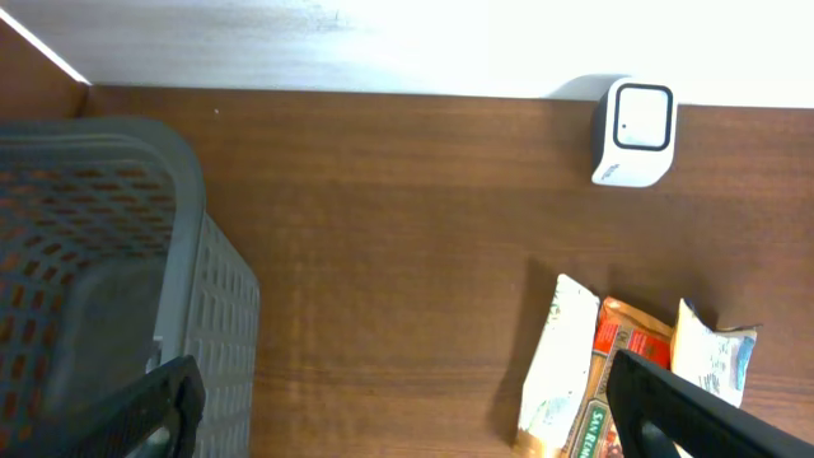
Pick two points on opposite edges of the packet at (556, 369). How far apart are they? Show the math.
Actual span ≈ 6.2 cm
Opposite edges: (532, 362), (586, 379)
Span in the image = √((586 − 532)² + (379 − 362)²) = 57 px
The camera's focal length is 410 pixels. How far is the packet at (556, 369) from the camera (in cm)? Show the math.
Distance from the camera = focal length × actual span ÷ span in the image = 410 × 6.2 ÷ 57 = 44.6 cm
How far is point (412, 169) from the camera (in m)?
0.595
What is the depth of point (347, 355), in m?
0.515
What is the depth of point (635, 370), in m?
0.082
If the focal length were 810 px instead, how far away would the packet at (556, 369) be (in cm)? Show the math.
Distance from the camera = focal length × actual span ÷ span in the image = 810 × 6.2 ÷ 57 = 88.1 cm
